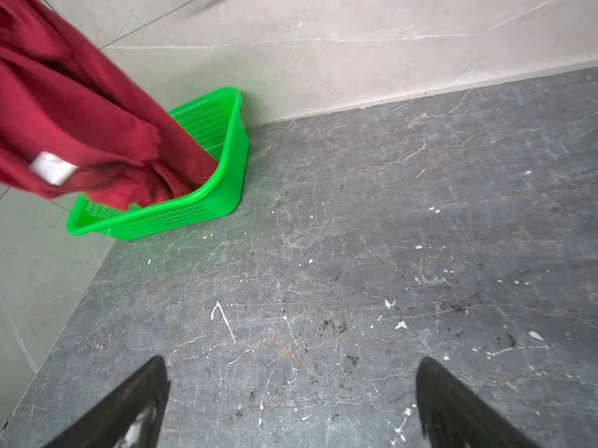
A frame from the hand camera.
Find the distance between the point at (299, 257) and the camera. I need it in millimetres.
361

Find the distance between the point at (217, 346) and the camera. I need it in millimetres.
340

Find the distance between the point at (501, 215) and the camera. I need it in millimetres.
292

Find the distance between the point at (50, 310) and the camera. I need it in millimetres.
520

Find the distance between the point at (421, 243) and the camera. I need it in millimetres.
308

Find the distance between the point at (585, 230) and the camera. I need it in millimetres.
257

